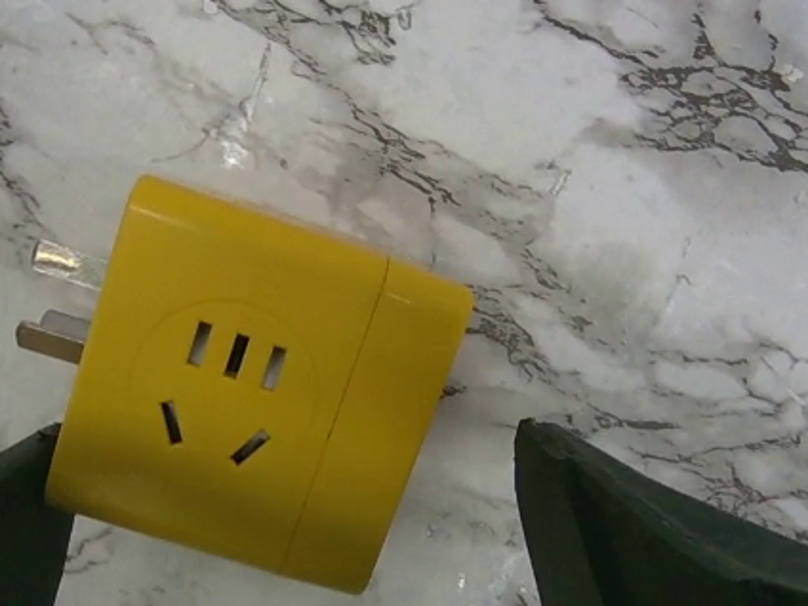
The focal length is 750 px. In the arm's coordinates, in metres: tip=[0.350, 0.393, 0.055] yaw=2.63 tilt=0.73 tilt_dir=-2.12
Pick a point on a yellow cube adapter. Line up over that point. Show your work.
Yellow cube adapter: at (269, 359)
Where the gripper would land: (302, 444)
Gap right in the image ≈ -0.004 m
Gap up in the image ≈ 0.022 m
Image right, in the arm's axes = (cos(yaw), sin(yaw)) = (cos(2.63), sin(2.63)) = (-0.872, 0.490)
Image up, in the arm's axes = (-sin(yaw), cos(yaw)) = (-0.490, -0.872)
Move = gap right × image right + gap up × image up = -0.004 × (-0.872, 0.490) + 0.022 × (-0.490, -0.872) = (-0.007, -0.021) m
Goal = tip + move = (0.350, 0.393) + (-0.007, -0.021) = (0.343, 0.372) m
Length of the move = √((-0.007)² + (-0.021)²) = 0.022 m
Lined up before the move (within 0.02 m)? 0.022 ≥ 0.02, so no
